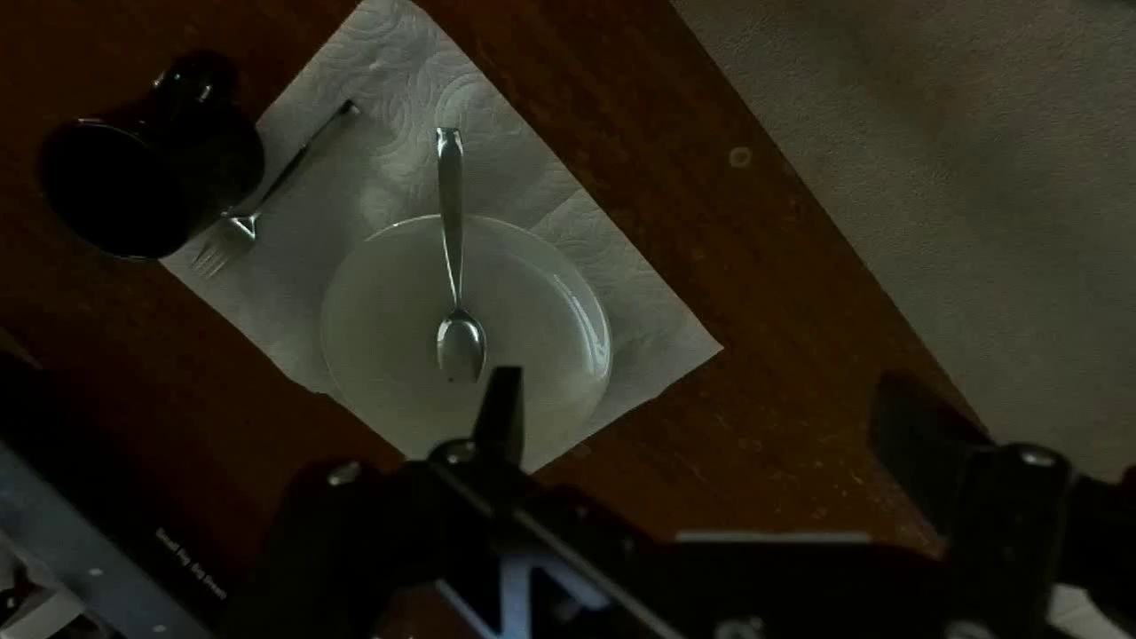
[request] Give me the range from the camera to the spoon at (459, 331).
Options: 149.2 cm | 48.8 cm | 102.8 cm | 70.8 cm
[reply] 48.8 cm
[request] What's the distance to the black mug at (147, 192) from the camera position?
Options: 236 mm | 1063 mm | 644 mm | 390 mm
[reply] 390 mm
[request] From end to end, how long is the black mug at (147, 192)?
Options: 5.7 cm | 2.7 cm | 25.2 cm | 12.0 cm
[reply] 12.0 cm
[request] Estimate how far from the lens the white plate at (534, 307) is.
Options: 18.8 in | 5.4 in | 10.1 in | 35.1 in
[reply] 18.8 in
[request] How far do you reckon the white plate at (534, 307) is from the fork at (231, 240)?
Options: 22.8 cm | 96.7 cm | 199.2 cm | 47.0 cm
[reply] 22.8 cm
